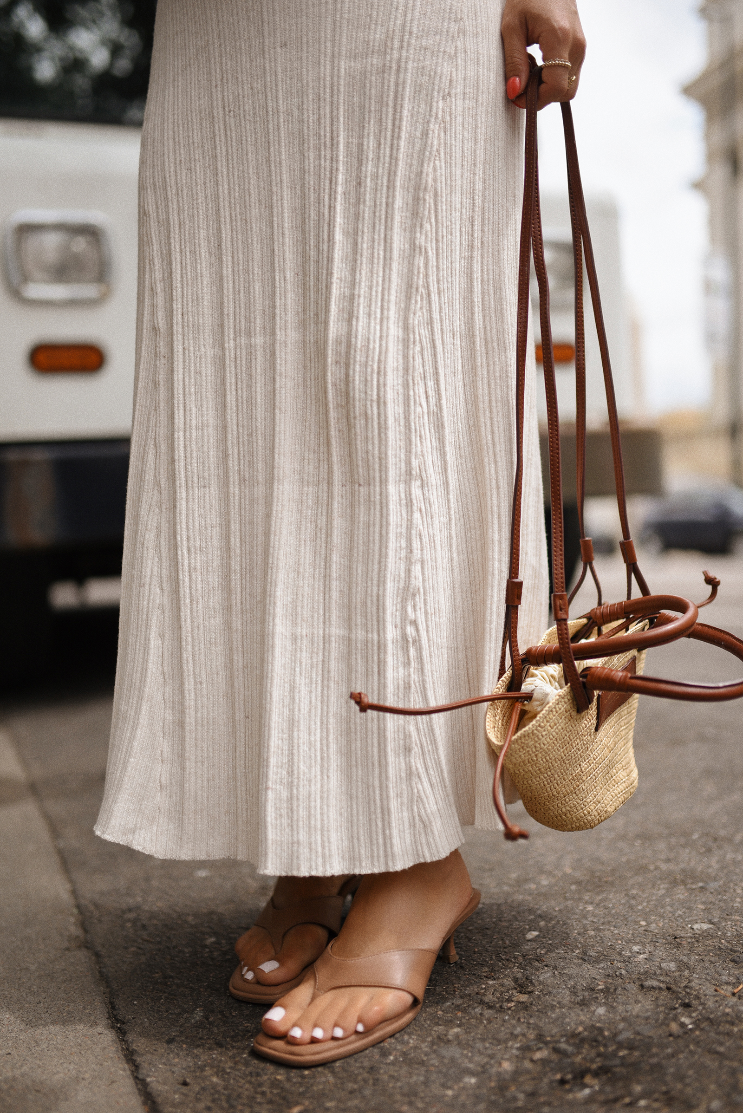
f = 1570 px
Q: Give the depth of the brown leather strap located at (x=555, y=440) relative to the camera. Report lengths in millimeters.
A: 1176 millimeters
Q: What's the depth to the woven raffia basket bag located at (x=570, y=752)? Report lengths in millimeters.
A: 1122 millimeters
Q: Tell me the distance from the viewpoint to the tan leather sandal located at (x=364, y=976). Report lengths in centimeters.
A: 114.2 centimeters
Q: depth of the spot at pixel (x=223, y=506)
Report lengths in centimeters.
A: 119.7 centimeters
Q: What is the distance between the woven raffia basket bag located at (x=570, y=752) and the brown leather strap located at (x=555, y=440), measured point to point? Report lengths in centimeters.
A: 23.4 centimeters
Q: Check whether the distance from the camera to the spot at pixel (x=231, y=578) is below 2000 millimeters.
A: yes
